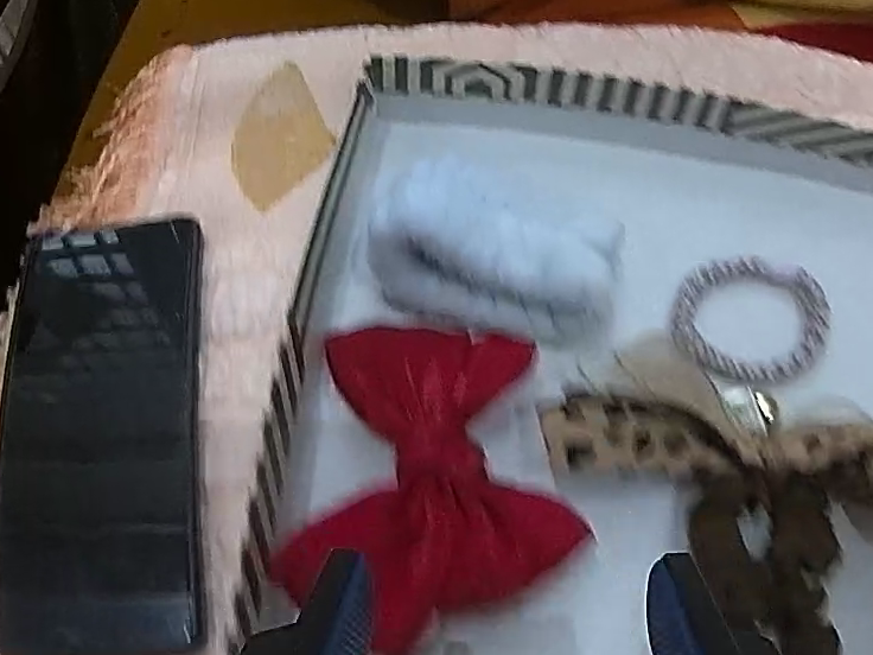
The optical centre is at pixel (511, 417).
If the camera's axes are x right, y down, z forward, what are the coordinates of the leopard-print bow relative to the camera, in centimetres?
8.0, 1.7, 21.4

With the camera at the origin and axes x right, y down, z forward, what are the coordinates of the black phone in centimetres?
-13.0, 1.4, 20.9

